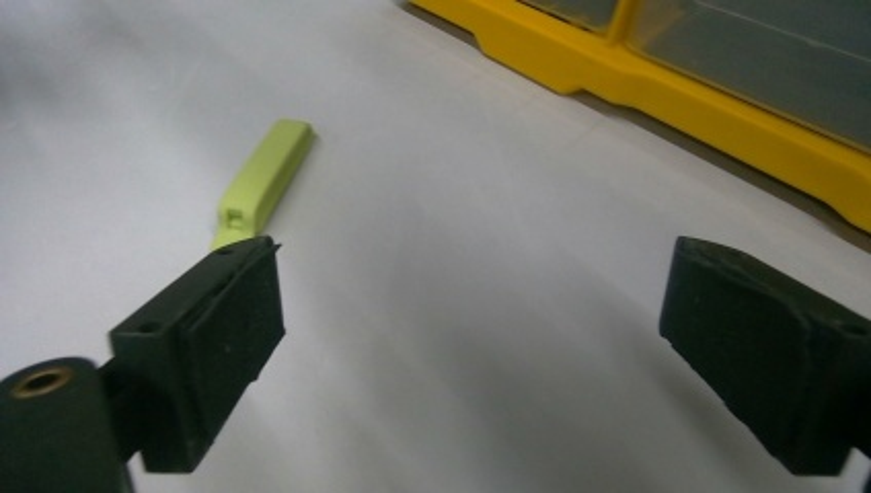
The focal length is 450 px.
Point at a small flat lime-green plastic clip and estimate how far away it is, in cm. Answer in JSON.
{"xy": [261, 177], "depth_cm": 15.4}
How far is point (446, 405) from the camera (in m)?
0.12
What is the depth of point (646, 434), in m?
0.12
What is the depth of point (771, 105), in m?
0.16
